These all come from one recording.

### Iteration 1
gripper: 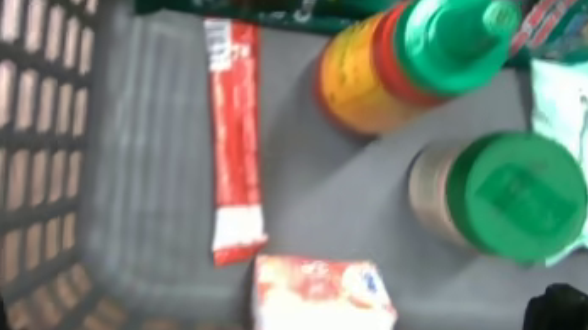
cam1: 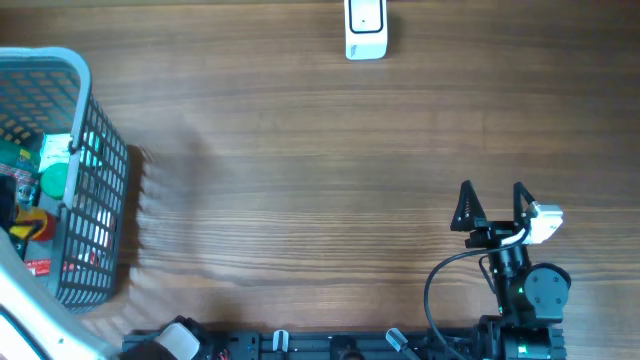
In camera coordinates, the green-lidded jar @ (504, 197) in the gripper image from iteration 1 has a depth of 27.3cm.

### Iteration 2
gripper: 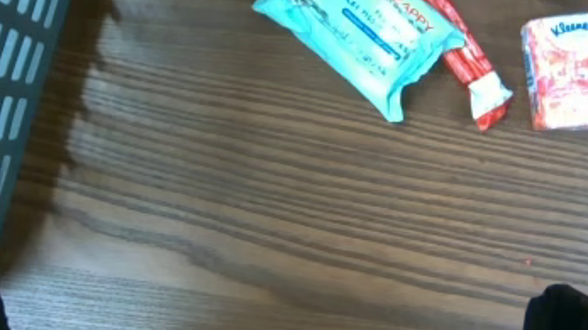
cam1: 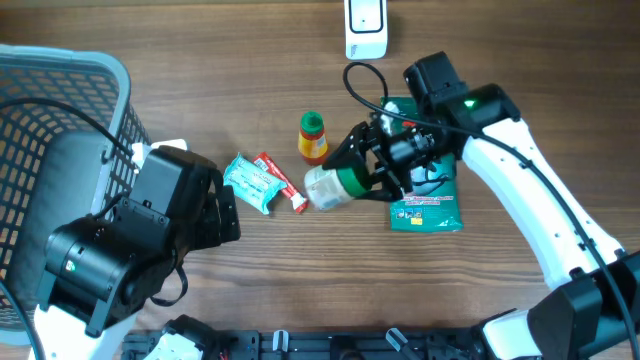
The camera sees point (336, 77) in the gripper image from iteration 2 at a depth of 38.4cm.
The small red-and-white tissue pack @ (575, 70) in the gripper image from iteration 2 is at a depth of 35.8cm.
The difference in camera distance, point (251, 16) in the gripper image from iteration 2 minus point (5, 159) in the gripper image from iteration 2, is 5.1cm.
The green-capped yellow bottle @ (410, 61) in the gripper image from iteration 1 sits 19.8cm from the camera.
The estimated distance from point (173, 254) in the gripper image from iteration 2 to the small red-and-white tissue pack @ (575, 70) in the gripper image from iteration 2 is 29.6cm.
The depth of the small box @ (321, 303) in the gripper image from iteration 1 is 29.4cm.
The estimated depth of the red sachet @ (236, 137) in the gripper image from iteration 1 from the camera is 32.9cm.
